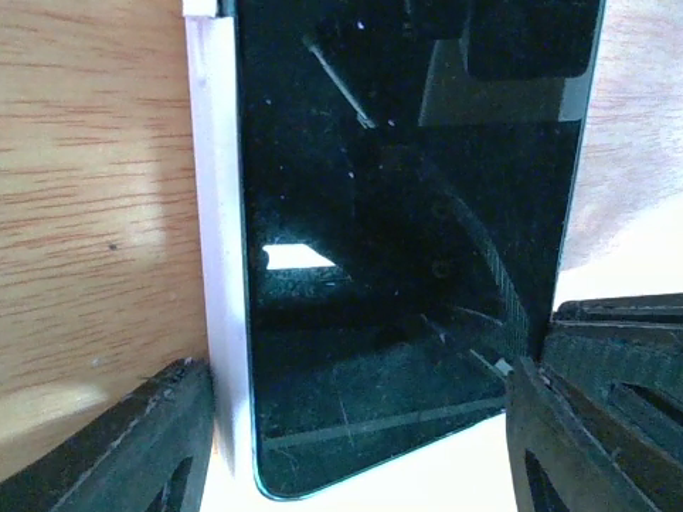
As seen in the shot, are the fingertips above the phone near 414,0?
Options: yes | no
no

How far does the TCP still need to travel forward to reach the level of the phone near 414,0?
0.7 inches

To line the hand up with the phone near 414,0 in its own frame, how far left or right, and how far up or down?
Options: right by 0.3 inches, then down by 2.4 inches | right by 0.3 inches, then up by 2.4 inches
right by 0.3 inches, then up by 2.4 inches

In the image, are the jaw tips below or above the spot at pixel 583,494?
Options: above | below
above

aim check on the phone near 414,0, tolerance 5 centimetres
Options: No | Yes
No

